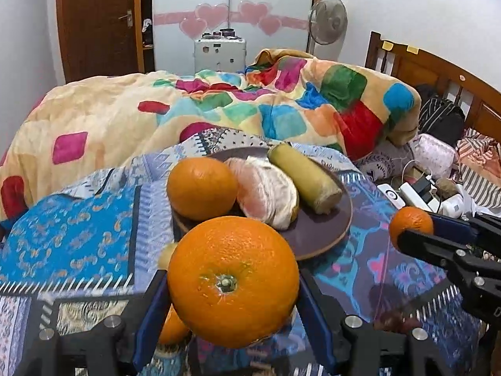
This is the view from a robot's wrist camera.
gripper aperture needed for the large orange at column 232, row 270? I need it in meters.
0.057 meters
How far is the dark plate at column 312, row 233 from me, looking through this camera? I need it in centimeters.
22.8 centimeters
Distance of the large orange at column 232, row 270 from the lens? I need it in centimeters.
9.4 centimeters
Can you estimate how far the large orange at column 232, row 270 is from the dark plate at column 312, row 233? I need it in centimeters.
15.4 centimeters
